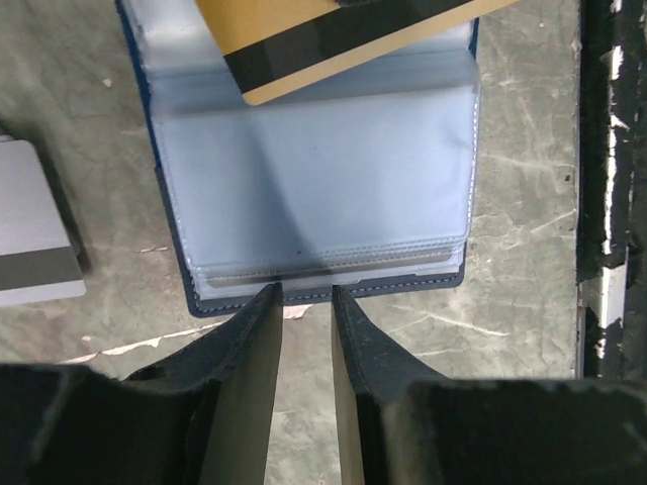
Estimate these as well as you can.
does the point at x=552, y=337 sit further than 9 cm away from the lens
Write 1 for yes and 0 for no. 1
